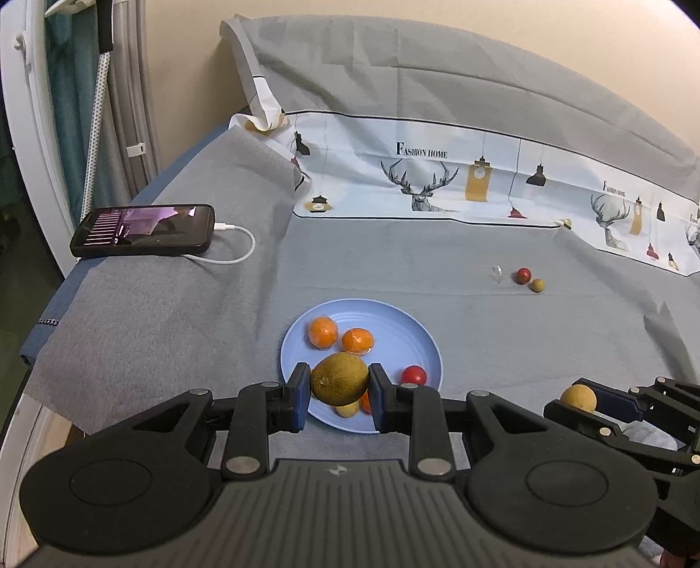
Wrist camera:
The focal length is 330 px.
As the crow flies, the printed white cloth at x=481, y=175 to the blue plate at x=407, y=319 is 49.3 cm.
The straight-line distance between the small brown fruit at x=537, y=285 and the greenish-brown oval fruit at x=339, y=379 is 55.1 cm.
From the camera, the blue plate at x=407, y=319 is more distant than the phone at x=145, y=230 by 15.0 cm.
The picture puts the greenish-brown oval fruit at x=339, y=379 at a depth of 12.9 cm.
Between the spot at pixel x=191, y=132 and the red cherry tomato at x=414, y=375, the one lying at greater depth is the spot at pixel x=191, y=132.
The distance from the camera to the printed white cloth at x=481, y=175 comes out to 71.0 cm.
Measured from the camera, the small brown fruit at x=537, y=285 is 53.4 cm away.
